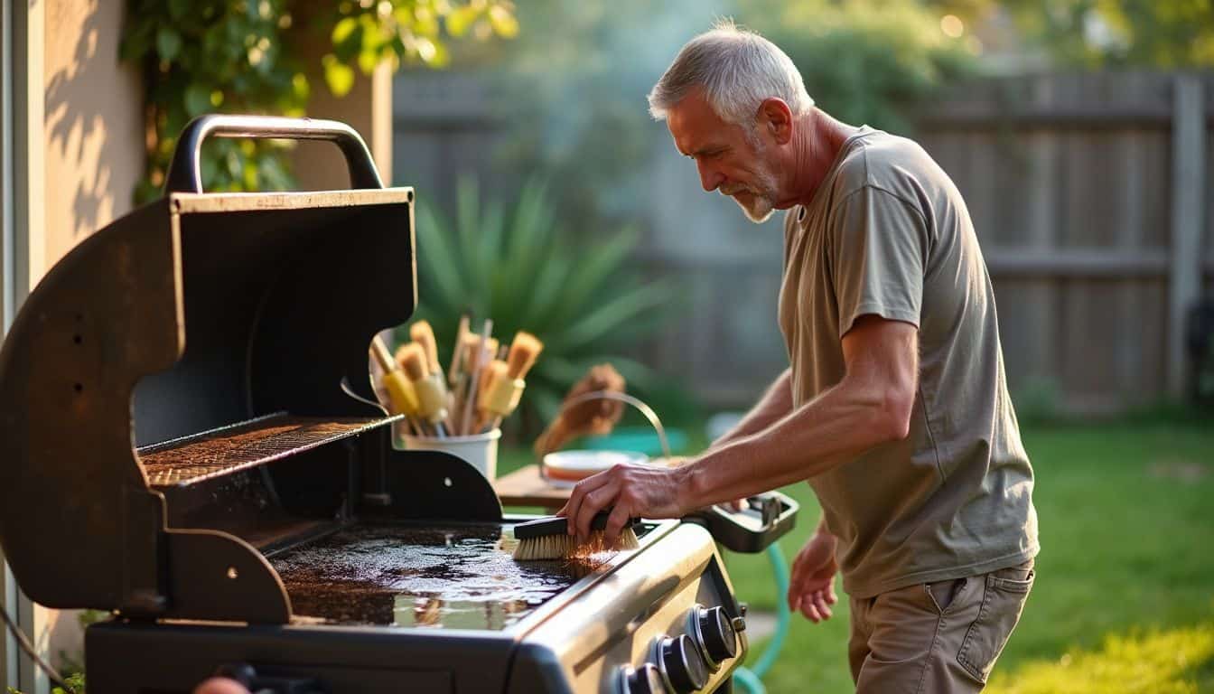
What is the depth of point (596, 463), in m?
3.090
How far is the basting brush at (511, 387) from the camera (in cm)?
297.9
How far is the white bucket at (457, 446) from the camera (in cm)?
293.8
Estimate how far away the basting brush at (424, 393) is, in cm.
289.5
